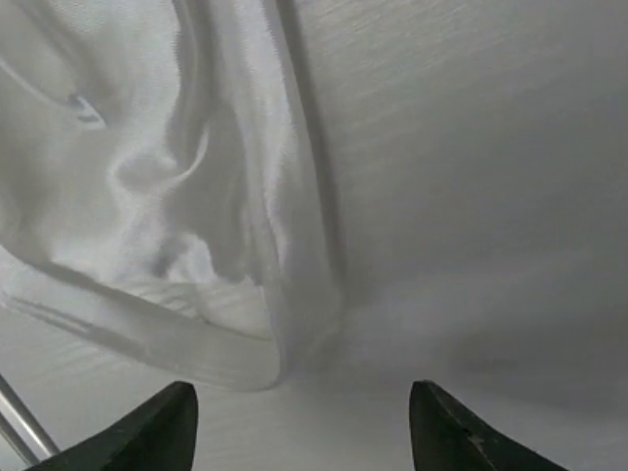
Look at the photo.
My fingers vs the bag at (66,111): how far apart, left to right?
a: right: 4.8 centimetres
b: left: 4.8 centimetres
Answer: b
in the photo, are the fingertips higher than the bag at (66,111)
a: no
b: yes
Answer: a
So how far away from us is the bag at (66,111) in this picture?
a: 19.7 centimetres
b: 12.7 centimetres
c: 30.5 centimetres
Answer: b
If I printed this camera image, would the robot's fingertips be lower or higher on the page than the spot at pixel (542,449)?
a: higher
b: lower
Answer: a
